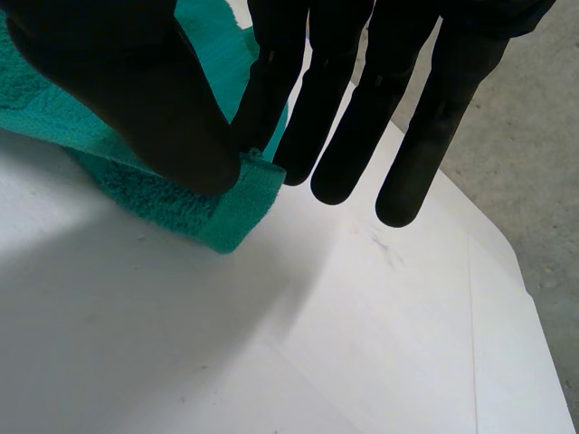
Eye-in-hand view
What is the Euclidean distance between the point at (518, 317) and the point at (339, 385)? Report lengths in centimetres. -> 31.3 centimetres
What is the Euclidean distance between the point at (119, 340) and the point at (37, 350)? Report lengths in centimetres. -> 2.5 centimetres
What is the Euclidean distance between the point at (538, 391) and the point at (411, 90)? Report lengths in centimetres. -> 46.7 centimetres
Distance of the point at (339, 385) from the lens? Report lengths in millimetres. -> 179 millimetres
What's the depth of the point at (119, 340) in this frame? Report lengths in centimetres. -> 12.9 centimetres
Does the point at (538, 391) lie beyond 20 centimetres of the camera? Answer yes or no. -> yes
